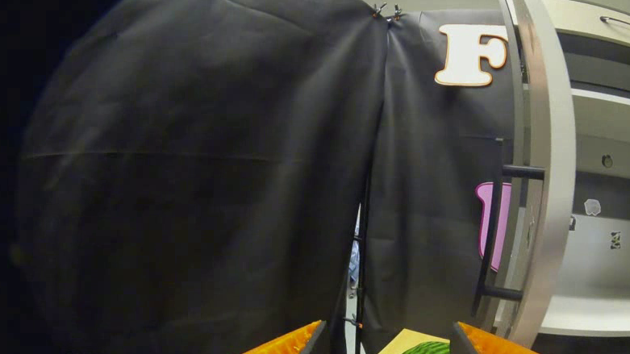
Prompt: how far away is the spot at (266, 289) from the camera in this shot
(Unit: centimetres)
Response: About 53.0 centimetres

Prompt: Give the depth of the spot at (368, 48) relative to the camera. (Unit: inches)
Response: About 29.7 inches

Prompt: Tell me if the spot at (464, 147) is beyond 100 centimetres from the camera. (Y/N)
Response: N

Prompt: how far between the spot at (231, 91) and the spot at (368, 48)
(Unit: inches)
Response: About 20.2 inches

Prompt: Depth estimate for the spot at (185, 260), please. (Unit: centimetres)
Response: About 42.8 centimetres

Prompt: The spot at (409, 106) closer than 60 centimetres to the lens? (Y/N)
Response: N

